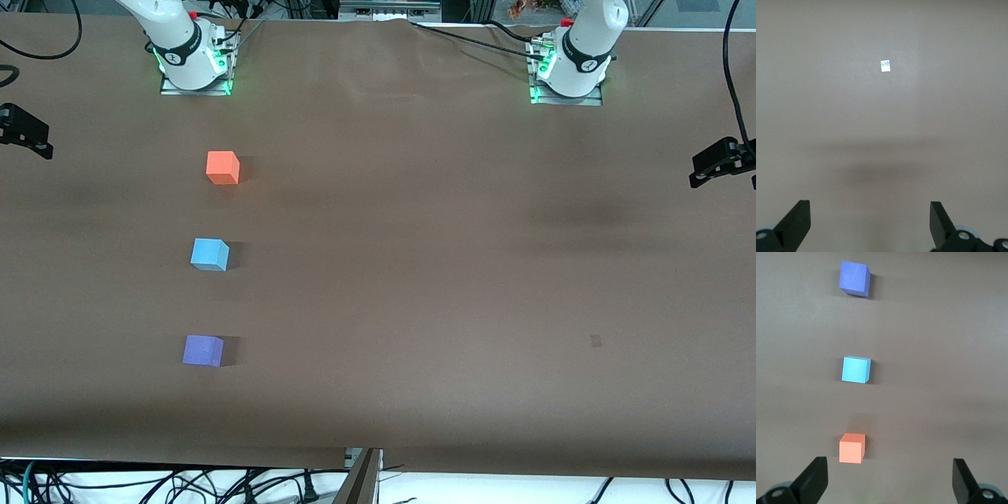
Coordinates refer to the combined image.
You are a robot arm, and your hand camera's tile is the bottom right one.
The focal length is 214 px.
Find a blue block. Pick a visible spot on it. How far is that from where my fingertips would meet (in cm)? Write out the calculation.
Where the fingertips would meet: at (892, 463), depth ≈ 16.4 cm
Blue block: at (856, 369), depth ≈ 54.1 cm
Ahead = object depth - fingertip depth = 54.1 - 16.4 = 37.7 cm
Right of the fingertips ≈ -11.5 cm
Down from the fingertips ≈ -10.0 cm
Total distance = sqrt(ahead^2 + right^2 + down^2) = sqrt(37.7^2 + (-11.5)^2 + (-10.0)^2) = 40.7 cm
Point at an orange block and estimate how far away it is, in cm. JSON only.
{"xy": [852, 448], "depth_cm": 58.9}
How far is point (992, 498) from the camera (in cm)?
10.1
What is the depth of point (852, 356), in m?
0.569
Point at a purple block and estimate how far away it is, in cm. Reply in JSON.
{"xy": [855, 278], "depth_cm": 50.0}
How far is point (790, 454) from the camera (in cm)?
64.9
